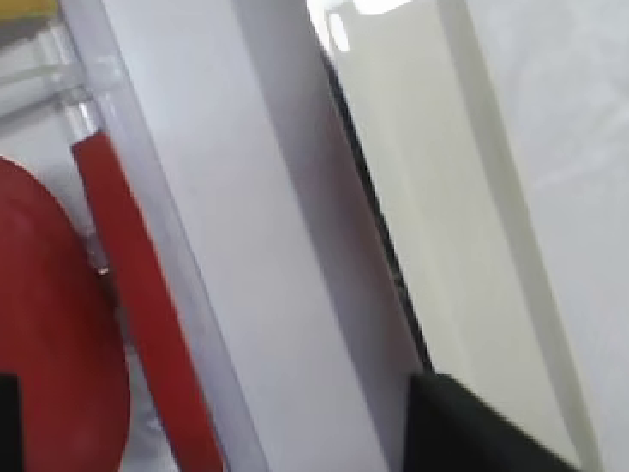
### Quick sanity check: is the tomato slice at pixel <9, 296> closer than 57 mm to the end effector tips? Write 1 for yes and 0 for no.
0

